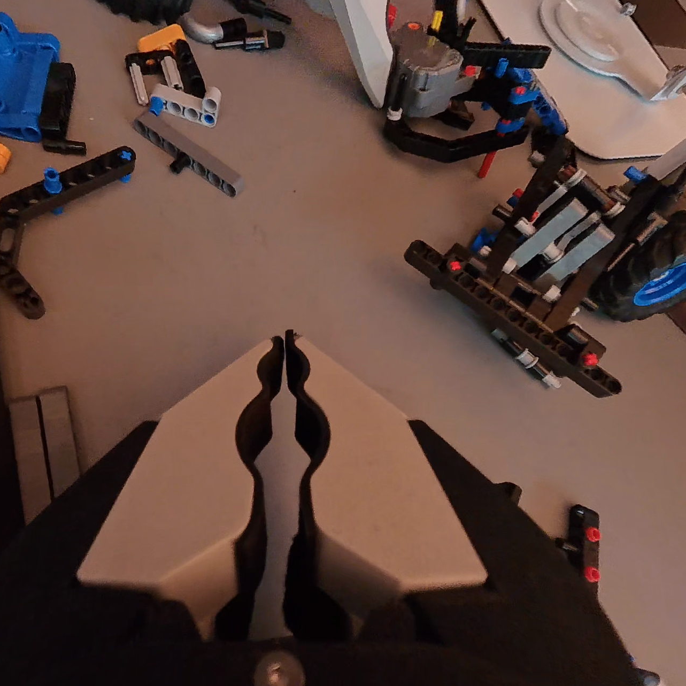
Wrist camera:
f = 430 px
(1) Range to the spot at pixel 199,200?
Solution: It's 19.2 cm away.
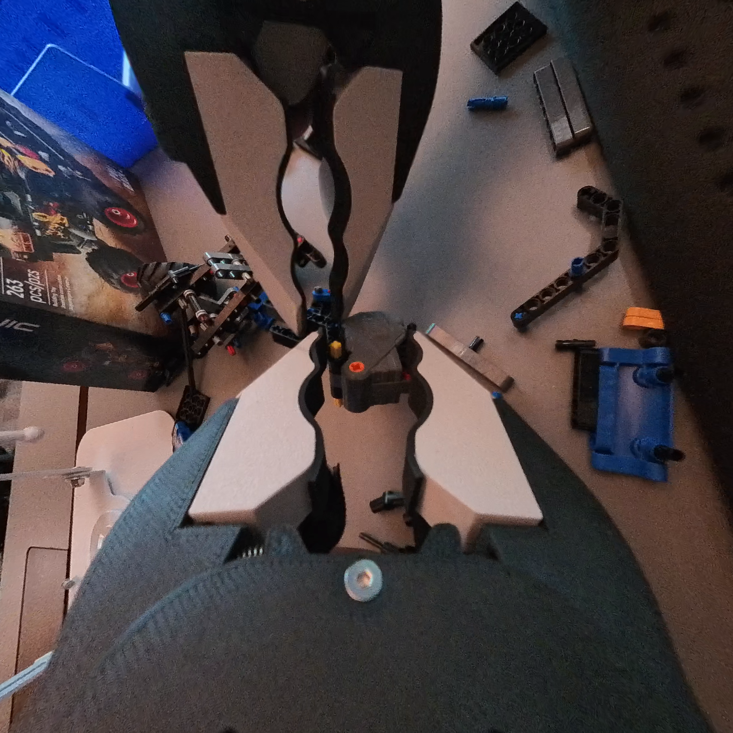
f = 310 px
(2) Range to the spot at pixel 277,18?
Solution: It's 8.8 cm away.
